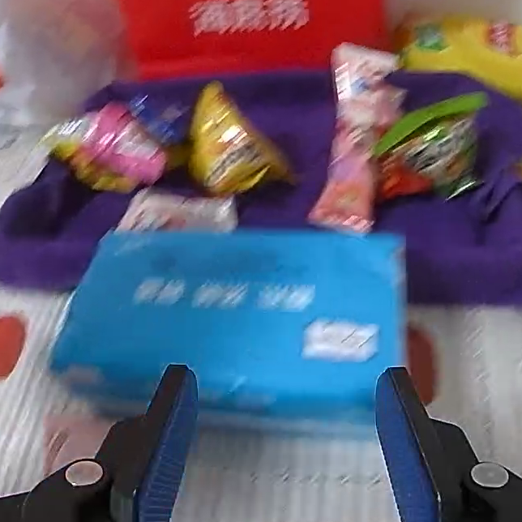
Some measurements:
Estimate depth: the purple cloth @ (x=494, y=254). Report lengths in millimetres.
246mm
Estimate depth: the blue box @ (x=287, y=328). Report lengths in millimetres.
202mm
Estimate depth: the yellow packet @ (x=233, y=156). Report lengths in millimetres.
317mm
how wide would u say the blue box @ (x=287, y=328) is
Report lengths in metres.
0.088m
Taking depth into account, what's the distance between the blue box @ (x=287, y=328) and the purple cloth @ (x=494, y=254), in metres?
0.121m
